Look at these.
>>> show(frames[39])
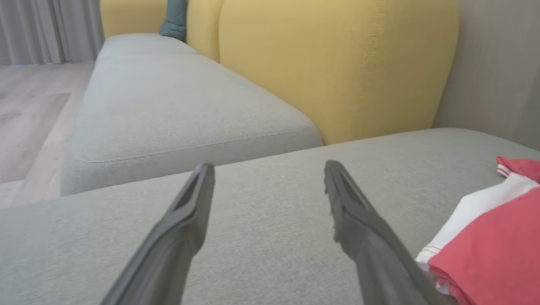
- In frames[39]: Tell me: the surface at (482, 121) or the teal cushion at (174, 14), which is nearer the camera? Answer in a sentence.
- Weighing the surface at (482, 121) against the teal cushion at (174, 14) for camera distance, the nearer is the surface at (482, 121).
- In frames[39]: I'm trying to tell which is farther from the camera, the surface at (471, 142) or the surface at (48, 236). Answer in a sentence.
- For the surface at (471, 142) versus the surface at (48, 236), the deeper object is the surface at (471, 142).
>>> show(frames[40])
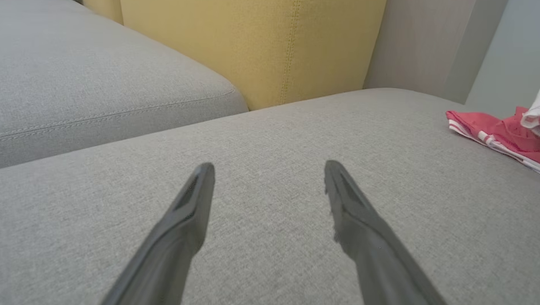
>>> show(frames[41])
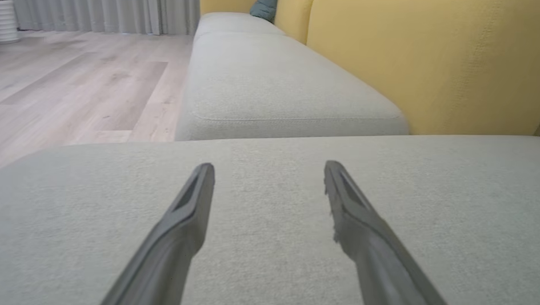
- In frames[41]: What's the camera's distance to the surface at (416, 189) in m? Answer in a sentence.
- From the lens, the surface at (416, 189) is about 0.330 m away.
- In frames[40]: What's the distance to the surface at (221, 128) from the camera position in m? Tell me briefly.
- The depth of the surface at (221, 128) is 0.311 m.
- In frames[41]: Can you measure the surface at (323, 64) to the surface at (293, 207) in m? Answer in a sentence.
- The actual distance between the surface at (323, 64) and the surface at (293, 207) is close to 0.804 m.
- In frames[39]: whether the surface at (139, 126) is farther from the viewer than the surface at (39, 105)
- No.
